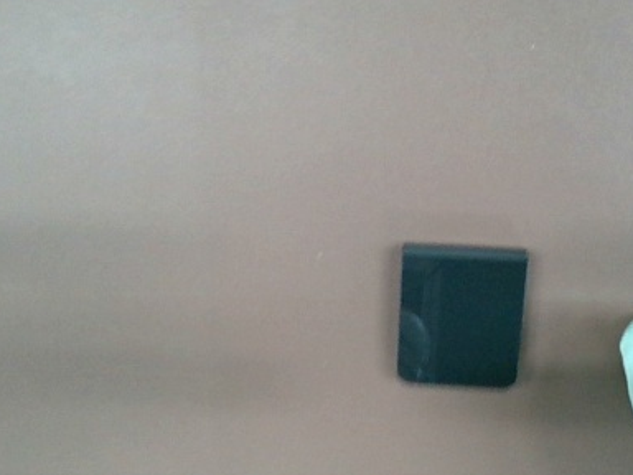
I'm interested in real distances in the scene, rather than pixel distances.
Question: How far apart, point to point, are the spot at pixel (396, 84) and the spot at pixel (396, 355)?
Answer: Roughly 15.9 centimetres

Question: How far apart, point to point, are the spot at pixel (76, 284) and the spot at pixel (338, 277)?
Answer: Roughly 16.7 centimetres

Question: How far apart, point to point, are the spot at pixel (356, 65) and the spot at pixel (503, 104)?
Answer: Roughly 8.4 centimetres

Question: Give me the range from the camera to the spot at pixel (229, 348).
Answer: Roughly 40.4 centimetres

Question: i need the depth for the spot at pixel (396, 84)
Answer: Roughly 36.0 centimetres

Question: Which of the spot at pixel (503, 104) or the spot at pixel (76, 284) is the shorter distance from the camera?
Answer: The spot at pixel (503, 104)

